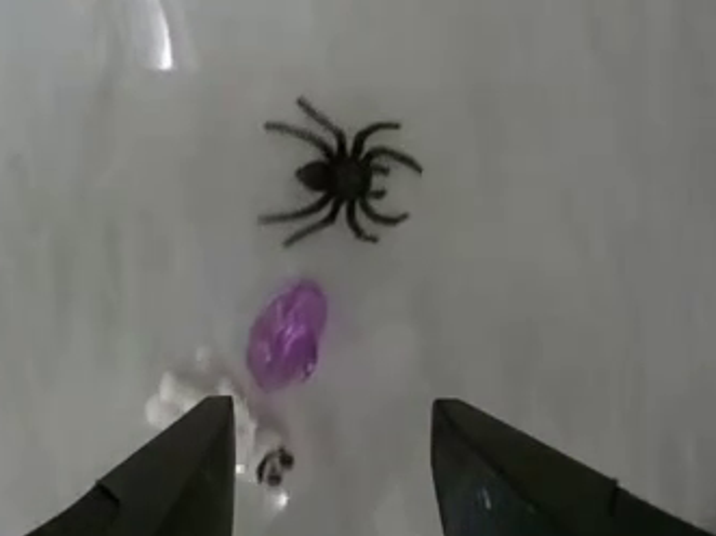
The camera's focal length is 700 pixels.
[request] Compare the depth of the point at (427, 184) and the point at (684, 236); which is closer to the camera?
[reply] The point at (427, 184)
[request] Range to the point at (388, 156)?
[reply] 15.0 cm
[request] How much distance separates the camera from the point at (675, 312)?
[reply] 18.3 cm
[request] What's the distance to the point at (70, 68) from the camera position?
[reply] 12.6 cm
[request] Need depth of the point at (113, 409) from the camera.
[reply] 14.0 cm
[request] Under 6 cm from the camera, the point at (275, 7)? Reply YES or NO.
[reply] NO
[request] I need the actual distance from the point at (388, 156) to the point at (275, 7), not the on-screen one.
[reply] 3.7 cm
